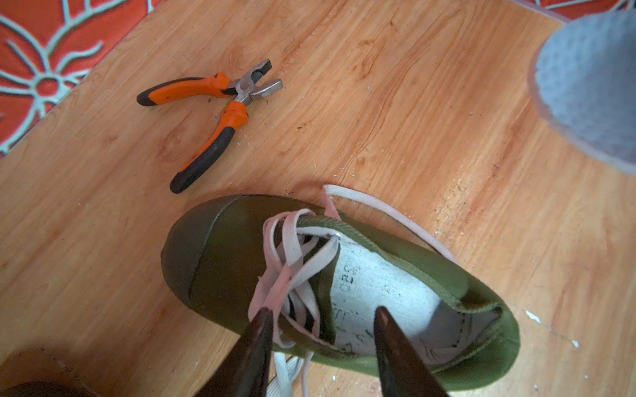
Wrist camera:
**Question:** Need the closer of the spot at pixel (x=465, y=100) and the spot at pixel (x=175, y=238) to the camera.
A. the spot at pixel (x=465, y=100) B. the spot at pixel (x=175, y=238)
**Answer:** B. the spot at pixel (x=175, y=238)

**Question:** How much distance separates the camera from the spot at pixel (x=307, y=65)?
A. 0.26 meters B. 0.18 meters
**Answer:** A. 0.26 meters

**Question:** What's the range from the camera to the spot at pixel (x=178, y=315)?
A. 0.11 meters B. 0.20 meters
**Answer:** B. 0.20 meters

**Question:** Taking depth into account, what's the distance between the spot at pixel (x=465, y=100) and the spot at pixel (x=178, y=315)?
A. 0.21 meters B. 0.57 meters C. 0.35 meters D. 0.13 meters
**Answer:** C. 0.35 meters

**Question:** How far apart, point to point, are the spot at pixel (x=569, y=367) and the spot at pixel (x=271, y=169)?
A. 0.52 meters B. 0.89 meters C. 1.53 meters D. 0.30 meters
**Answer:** D. 0.30 meters

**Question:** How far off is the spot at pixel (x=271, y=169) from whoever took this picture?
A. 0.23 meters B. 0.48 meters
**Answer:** A. 0.23 meters

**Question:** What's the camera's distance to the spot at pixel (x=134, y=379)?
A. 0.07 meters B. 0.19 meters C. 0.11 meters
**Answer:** B. 0.19 meters

